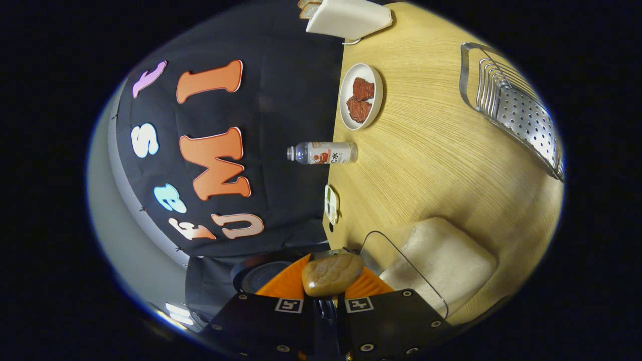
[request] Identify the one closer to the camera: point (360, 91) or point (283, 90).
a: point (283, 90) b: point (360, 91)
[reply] b: point (360, 91)
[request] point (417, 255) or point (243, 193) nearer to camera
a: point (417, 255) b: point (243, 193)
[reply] a: point (417, 255)
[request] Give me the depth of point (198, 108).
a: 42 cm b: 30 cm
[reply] a: 42 cm
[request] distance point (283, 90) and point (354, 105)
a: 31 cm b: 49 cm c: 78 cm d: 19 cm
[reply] a: 31 cm
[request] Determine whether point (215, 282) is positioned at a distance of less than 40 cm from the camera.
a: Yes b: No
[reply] b: No
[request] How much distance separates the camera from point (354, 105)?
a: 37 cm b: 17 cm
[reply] a: 37 cm
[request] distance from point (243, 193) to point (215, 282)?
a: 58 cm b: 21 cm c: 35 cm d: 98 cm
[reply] d: 98 cm
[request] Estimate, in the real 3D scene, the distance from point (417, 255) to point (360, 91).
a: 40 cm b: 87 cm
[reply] a: 40 cm
